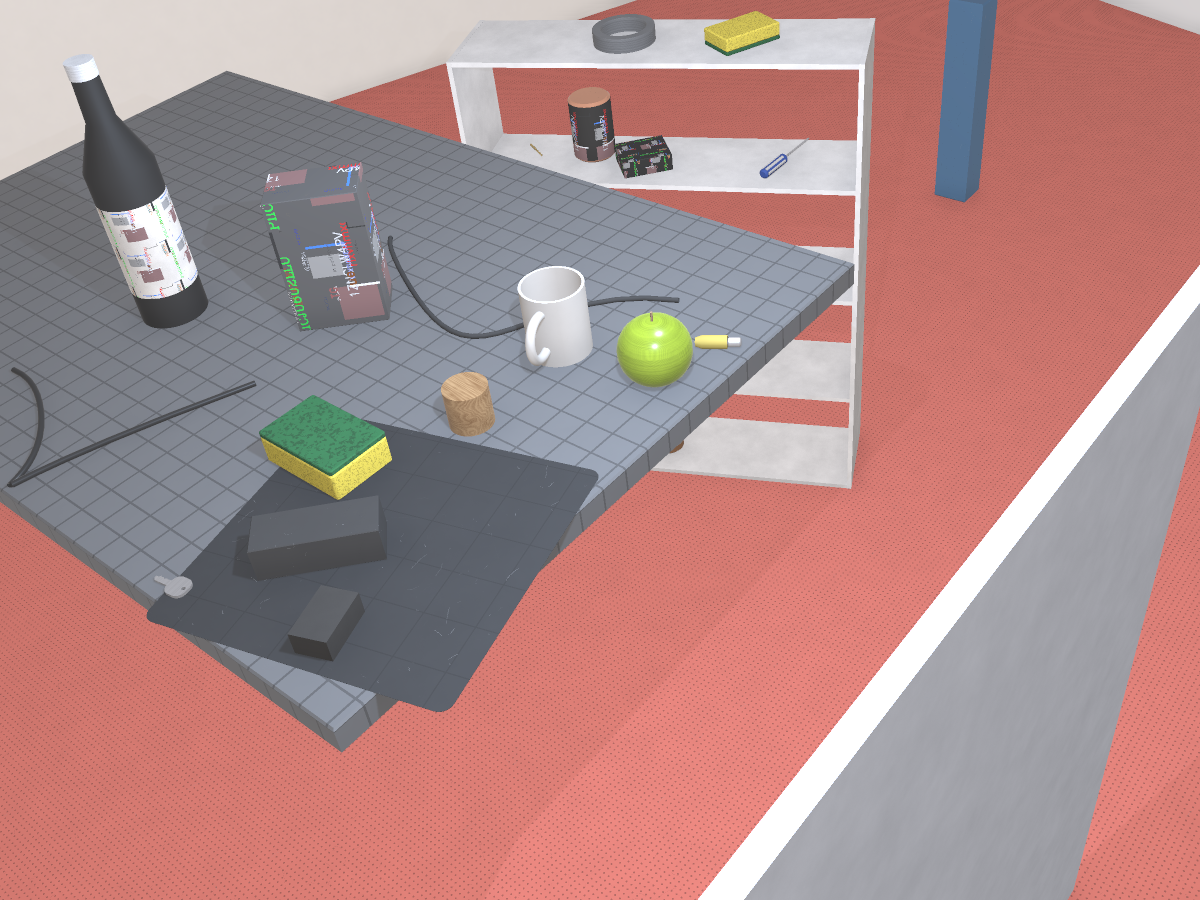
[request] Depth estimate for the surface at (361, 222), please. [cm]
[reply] 130
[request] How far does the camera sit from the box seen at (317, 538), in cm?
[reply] 107
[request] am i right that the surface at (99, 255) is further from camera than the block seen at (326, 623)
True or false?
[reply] true
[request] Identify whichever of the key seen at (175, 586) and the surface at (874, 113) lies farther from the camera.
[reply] surface at (874, 113)
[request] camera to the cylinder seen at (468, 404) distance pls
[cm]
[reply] 118
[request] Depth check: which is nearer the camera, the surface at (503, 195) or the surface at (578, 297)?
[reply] surface at (578, 297)
